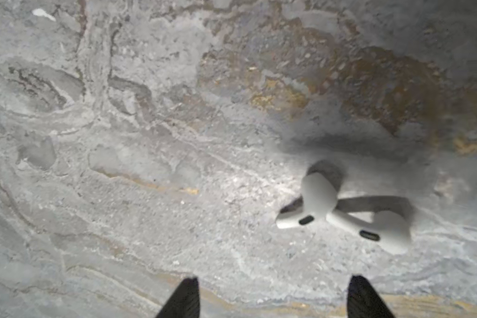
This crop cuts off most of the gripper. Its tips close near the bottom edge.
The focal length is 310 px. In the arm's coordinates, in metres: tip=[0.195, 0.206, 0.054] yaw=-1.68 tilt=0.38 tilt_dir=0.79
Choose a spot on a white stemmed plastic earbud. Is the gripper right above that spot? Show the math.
White stemmed plastic earbud: pixel (319, 192)
Where the gripper would land: (306, 222)
Error right in the picture ≈ 0.005 m
Error up in the picture ≈ 0.014 m
Picture right, in the arm's axes = (cos(yaw), sin(yaw)) = (cos(-1.68), sin(-1.68)) = (-0.109, -0.994)
Picture up, in the arm's axes = (-sin(yaw), cos(yaw)) = (0.994, -0.109)
Move = error right × picture right + error up × picture up = 0.005 × (-0.109, -0.994) + 0.014 × (0.994, -0.109) = (0.013, -0.006) m
New position = tip + move = (0.195, 0.206) + (0.013, -0.006) = (0.208, 0.200) m
Length of the move = √(0.013² + (-0.006)²) = 0.014 m
Lined up (within 0.02 m)? 0.014 < 0.02, so yes
